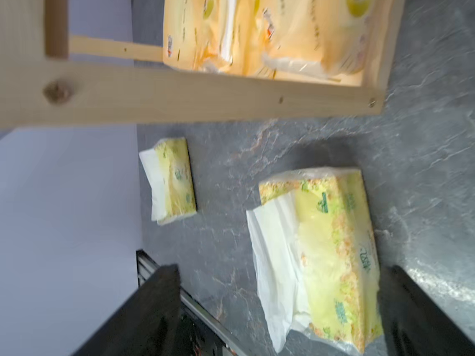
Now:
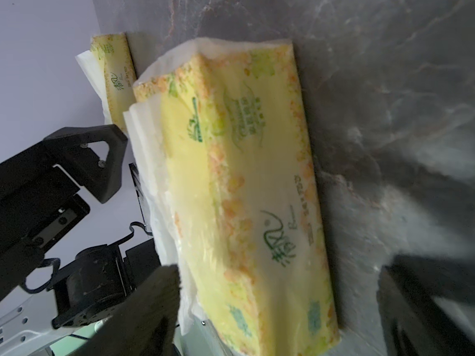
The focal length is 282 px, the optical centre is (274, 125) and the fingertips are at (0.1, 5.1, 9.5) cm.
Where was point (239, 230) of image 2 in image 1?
[351, 252]
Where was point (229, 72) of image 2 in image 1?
[343, 181]
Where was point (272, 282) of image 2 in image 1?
[363, 280]
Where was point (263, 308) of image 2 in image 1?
[360, 295]
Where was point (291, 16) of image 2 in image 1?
[359, 157]
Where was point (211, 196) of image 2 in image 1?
[333, 238]
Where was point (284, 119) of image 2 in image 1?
[361, 203]
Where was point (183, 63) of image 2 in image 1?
[321, 177]
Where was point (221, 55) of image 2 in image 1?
[340, 174]
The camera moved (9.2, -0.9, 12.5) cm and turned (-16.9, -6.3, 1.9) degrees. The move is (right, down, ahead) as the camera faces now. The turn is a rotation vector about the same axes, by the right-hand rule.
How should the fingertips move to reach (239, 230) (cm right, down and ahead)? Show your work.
Same point in image 1: (351, 252)
Lens distortion: small
Corrected for the turn = (351, 252) rotated by (16.9, 6.3, -1.9) degrees = (380, 161)
Parallax in x = 380 − 239 = 141 px
Pixels from centre = 380 − 274 = 106 px
Depth = (focal length × move right − pixels from centre × move ahead) / parallax = (282 × 9.2 − 106 × 12.5) / 141 = (2594.4 − 1325) / 141 = 1269.4 / 141 = 9.0 cm
Right of the camera ≈ -1.1 cm
Down from the camera ≈ 3.1 cm
From the fingertips = (right, down, depth) − fingertips = (-1.1, 3.1, 9.0) − (0.1, 5.1, 9.5) = (-1.2, -2.0, -0.5) cm
Between the fingers? no
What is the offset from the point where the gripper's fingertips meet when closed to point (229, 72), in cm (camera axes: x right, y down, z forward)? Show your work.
Same point in image 1: (343, 181)
Lens distortion: small
Corrected for the turn = (343, 181) rotated by (16.9, 6.3, -1.9) degrees = (376, 95)
Parallax in x = 376 − 229 = 147 px
Pixels from centre = 376 − 274 = 102 px
Depth = (focal length × move right − pixels from centre × move ahead) / parallax = (282 × 9.2 − 102 × 12.5) / 147 = (2594.4 − 1275) / 147 = 1319.4 / 147 = 9.0 cm
Right of the camera = (x − centre x) × depth / focal length = (229 − 274) × 9.0 / 282 = -1.4 cm
Down from the camera = (y − centre y) × depth / focal length = (72 − 125) × 9.0 / 282 = -1.7 cm
From the fingertips = (right, down, depth) − fingertips = (-1.4, -1.7, 9.0) − (0.1, 5.1, 9.5) = (-1.5, -6.8, -0.5) cm
Between the fingers? no
